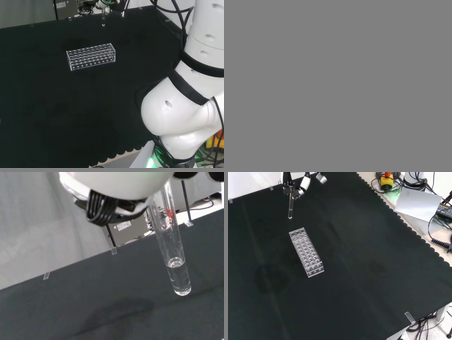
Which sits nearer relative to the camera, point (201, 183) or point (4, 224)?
point (4, 224)

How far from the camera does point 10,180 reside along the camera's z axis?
4.155 ft

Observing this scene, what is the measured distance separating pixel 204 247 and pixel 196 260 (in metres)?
0.060

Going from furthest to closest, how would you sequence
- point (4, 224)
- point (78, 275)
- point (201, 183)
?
1. point (201, 183)
2. point (4, 224)
3. point (78, 275)

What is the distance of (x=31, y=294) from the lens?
0.704 meters

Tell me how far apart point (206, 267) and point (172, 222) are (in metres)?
0.277

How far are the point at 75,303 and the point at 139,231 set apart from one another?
5.406 ft

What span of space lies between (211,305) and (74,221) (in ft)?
4.129

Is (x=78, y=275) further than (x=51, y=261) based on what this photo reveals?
No

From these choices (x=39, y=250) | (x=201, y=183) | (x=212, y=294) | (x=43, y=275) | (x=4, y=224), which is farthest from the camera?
(x=201, y=183)

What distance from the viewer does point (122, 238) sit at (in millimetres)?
2127

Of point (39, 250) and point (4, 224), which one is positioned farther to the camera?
point (39, 250)

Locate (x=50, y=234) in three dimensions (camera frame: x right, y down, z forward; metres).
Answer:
(-0.431, -0.151, 1.475)

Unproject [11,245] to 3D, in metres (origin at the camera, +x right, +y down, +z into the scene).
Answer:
(-0.663, -0.072, 1.407)

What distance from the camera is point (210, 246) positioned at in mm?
600

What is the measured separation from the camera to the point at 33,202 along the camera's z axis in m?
1.372

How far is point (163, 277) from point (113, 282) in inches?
5.53

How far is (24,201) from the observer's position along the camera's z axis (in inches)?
53.05

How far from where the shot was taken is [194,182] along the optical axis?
221.5 cm

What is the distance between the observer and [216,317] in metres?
0.411

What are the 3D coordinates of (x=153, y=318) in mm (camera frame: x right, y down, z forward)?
(86, 133, 459)

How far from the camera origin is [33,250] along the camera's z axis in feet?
4.820

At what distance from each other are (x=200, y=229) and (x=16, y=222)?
113.0 cm
